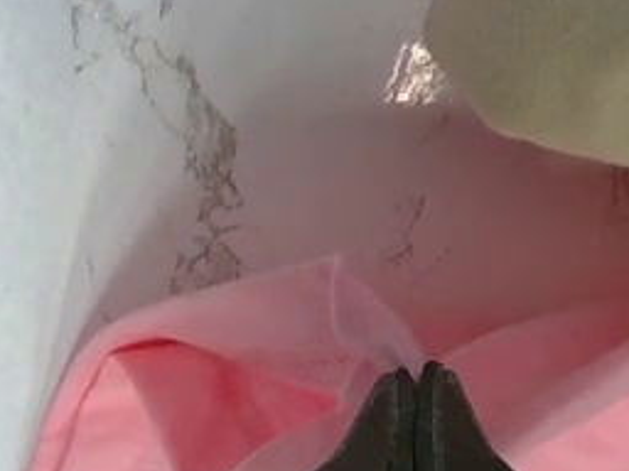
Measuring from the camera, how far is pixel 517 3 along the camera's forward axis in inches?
5.69

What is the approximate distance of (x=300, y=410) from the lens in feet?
0.75

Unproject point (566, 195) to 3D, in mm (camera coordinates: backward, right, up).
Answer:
(-223, 60, 10)

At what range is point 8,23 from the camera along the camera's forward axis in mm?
187

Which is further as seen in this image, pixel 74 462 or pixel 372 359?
pixel 74 462

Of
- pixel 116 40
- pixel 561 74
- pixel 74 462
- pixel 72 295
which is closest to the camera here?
pixel 561 74

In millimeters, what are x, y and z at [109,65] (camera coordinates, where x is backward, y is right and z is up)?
(-193, -39, 33)

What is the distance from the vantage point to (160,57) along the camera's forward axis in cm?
19.4

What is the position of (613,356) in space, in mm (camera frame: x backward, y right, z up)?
(-245, 78, -32)

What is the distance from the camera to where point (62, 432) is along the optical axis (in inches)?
9.06

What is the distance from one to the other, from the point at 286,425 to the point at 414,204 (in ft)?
0.20

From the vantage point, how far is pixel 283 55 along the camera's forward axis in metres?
0.20

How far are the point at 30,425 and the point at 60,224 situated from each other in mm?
52

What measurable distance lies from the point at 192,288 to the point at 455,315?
0.06 m

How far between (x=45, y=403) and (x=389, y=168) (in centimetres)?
9.5

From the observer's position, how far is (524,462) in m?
0.26

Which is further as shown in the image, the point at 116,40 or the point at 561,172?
the point at 561,172

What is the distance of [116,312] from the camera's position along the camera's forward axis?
8.58 inches

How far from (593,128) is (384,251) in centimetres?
7.9

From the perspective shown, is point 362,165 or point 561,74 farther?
point 362,165

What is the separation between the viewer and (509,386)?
0.24m

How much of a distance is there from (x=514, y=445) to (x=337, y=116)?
10.2 cm

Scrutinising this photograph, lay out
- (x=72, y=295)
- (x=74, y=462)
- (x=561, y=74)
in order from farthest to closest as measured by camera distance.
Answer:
(x=74, y=462)
(x=72, y=295)
(x=561, y=74)
